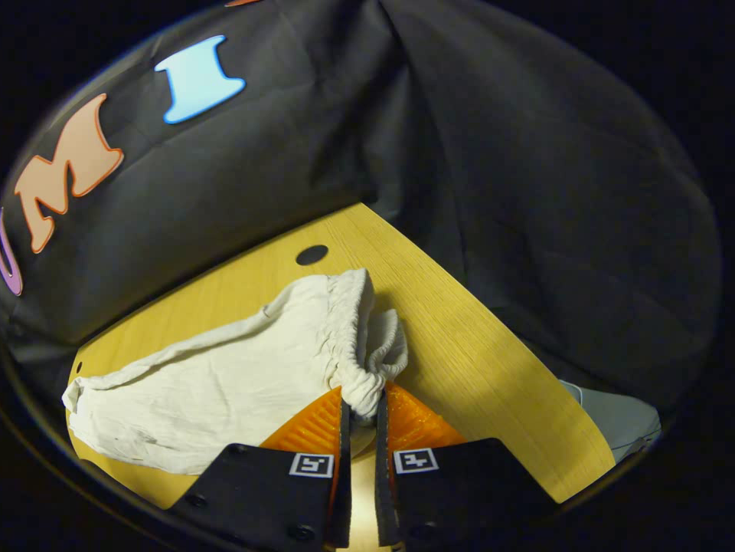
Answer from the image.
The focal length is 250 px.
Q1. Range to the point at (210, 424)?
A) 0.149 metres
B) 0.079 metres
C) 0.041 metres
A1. A

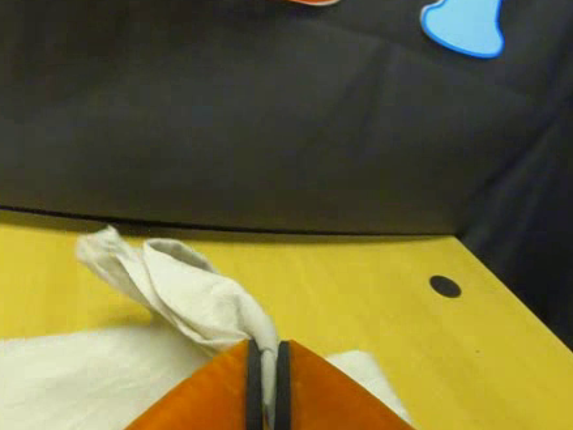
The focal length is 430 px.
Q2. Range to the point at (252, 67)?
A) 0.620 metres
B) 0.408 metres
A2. B

